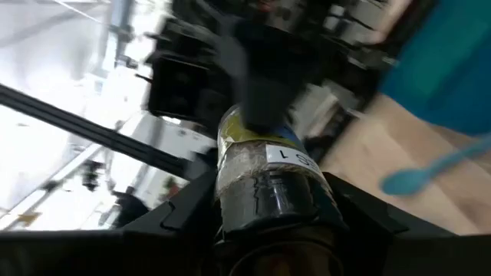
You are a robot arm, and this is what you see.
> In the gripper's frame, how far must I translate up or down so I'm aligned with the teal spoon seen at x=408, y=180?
Move 10.3 centimeters down.
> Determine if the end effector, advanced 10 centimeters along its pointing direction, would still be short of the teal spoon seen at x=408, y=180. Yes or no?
Yes
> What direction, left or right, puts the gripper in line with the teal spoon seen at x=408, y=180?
The teal spoon seen at x=408, y=180? right.
